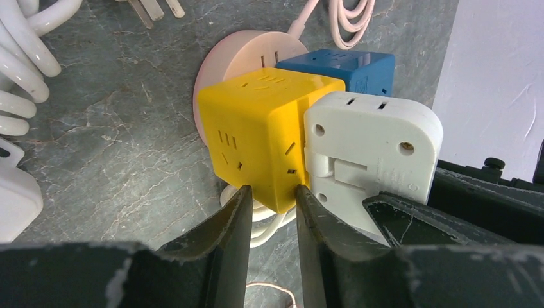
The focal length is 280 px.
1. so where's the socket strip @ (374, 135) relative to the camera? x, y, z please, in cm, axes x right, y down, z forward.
(4.0, -0.8, 11.2)
